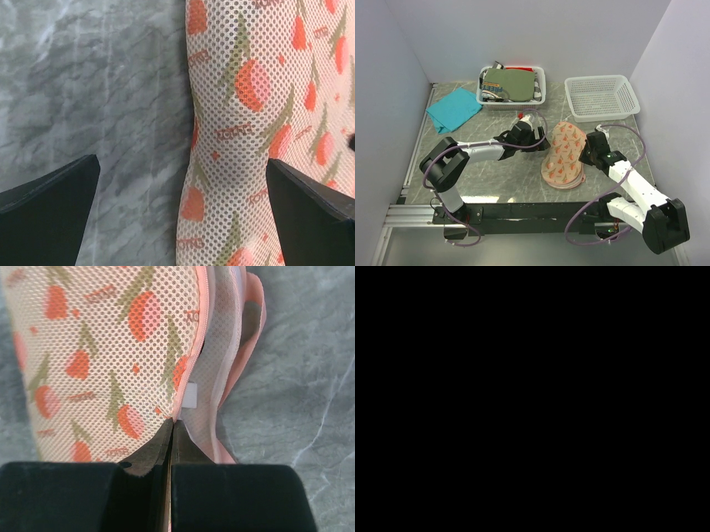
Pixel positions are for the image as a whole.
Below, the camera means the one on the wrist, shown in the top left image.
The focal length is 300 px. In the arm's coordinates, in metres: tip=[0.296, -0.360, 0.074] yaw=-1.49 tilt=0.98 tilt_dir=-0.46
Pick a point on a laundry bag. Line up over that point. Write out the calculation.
Laundry bag: pixel (256, 87)
Where the gripper would land: (130, 148)
Error right in the picture: about 0.052 m
Error up in the picture: about 0.038 m
Picture right, in the arm's axes = (cos(yaw), sin(yaw)) = (cos(-1.49), sin(-1.49)) = (0.081, -0.997)
Picture up, in the arm's axes = (-sin(yaw), cos(yaw)) = (0.997, 0.081)
Move = error right * picture right + error up * picture up = 0.052 * (0.081, -0.997) + 0.038 * (0.997, 0.081) = (0.042, -0.049) m
Target = tip + move = (0.296, -0.360) + (0.042, -0.049) = (0.338, -0.409) m
Distance to move = sqrt(0.042^2 + (-0.049)^2) = 0.065 m
Already lined up (within 0.02 m)? 0.065 >= 0.02, so no
